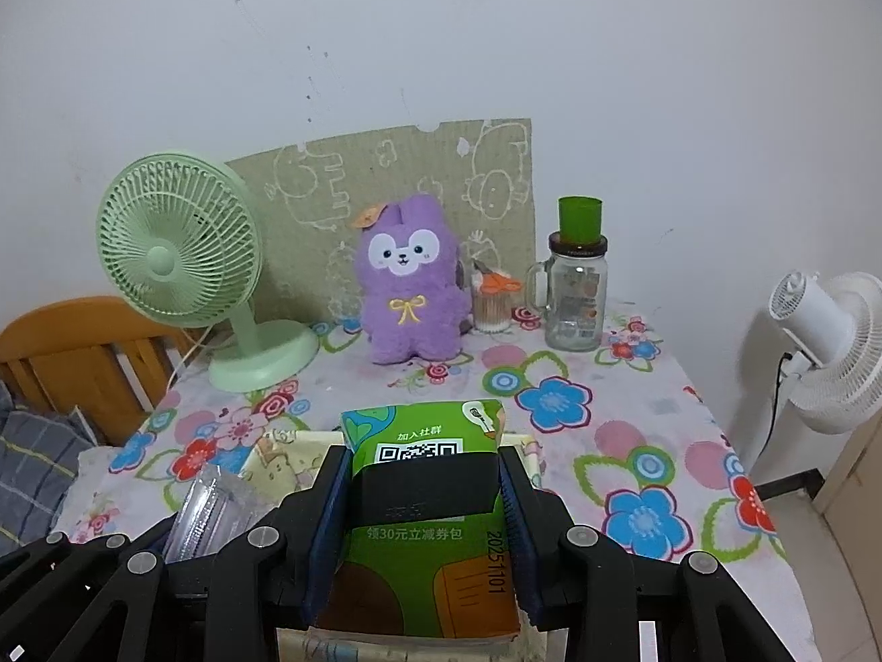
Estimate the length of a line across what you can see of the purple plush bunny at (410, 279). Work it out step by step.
Actual span ≈ 11.9 cm
Edge pixels: (362, 285), (455, 274)
Span in pixels = √((455 − 362)² + (285 − 274)²) = 94 px
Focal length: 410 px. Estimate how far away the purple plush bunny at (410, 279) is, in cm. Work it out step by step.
Depth = focal length × actual span / span in pixels = 410 × 11.9 / 94 = 51.9 cm
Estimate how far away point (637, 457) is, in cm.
33.9
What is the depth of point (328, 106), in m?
0.484
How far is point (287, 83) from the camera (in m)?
0.464
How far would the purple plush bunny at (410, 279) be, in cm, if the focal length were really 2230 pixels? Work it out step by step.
Depth = focal length × actual span / span in pixels = 2230 × 11.9 / 94 = 282.3 cm
